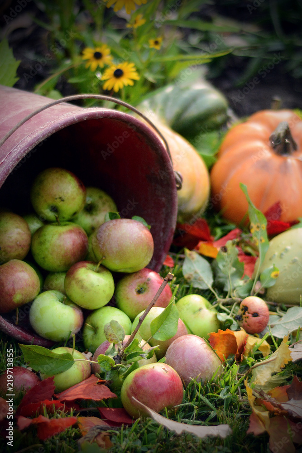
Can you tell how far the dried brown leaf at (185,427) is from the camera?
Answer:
Approx. 430 millimeters
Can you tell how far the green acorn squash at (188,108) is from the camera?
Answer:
Approx. 977 millimeters
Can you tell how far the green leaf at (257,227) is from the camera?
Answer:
Approx. 642 millimeters
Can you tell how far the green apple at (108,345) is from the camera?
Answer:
Approx. 485 millimeters
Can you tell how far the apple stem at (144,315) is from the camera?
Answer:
Approx. 451 millimeters
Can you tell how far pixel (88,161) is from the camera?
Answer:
Approx. 665 millimeters
